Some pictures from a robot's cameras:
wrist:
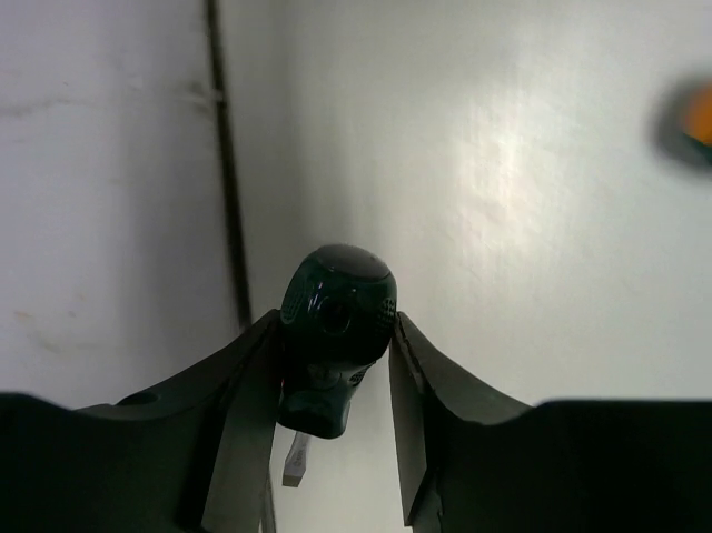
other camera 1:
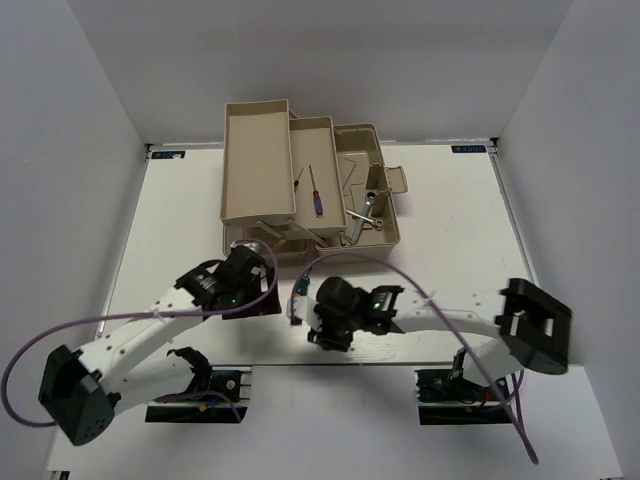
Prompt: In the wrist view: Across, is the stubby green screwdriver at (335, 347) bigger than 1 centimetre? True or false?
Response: true

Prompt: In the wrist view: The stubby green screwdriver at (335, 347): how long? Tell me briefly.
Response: close to 5.9 centimetres

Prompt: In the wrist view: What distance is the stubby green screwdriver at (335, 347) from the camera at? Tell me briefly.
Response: About 12.2 centimetres from the camera.

